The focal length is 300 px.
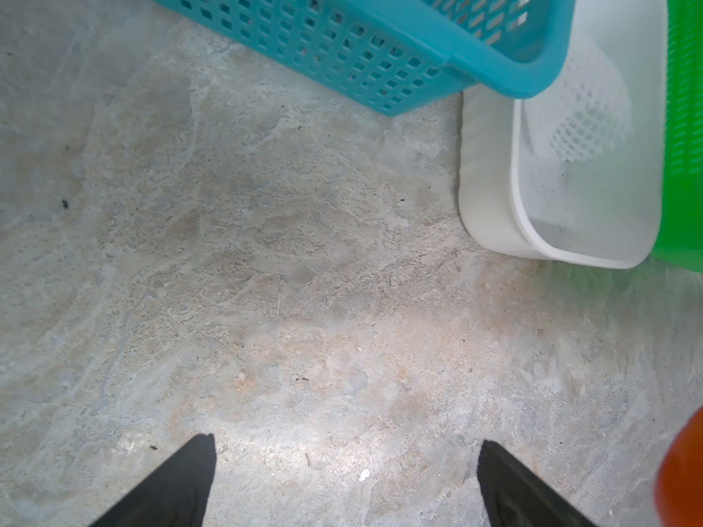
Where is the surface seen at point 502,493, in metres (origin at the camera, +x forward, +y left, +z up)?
(0.076, -0.041, -0.058)

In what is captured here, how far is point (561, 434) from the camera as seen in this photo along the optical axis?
0.278 metres

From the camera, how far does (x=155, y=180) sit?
0.166m

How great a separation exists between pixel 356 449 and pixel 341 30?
0.775 ft

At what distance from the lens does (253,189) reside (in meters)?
0.184

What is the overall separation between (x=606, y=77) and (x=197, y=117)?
0.341 metres

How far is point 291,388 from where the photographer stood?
0.623 feet

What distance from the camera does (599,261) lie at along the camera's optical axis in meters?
0.208

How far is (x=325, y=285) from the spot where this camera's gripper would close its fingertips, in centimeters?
11.6

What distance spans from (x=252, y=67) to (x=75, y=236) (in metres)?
0.133

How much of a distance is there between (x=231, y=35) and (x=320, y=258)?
0.132 m

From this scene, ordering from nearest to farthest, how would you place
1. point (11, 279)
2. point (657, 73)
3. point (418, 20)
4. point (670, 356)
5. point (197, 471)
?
point (197, 471), point (418, 20), point (11, 279), point (657, 73), point (670, 356)

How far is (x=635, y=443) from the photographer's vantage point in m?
0.317

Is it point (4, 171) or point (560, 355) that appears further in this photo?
point (560, 355)

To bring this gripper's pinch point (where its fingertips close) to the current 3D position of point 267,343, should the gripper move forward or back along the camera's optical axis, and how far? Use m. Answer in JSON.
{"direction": "forward", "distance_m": 0.093}

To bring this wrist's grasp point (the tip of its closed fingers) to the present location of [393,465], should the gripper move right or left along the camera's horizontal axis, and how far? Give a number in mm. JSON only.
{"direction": "right", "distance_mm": 31}

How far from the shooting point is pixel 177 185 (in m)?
0.170

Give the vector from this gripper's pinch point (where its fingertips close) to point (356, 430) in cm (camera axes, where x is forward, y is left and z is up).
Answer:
(11.2, -0.4, -5.7)

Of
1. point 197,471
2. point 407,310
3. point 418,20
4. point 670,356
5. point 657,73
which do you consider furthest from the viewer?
point 670,356

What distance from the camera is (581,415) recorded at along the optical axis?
11.37 inches

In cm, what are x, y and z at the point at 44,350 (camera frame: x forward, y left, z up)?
(14.6, 15.6, -4.1)

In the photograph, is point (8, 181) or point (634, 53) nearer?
point (8, 181)

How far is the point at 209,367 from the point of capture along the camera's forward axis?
0.173m

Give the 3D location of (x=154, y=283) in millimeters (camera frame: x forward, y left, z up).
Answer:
(164, 110, -11)

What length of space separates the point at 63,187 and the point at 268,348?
0.436 feet

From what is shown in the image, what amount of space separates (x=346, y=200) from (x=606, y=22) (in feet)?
1.003

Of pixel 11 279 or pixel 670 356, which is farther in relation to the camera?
pixel 670 356
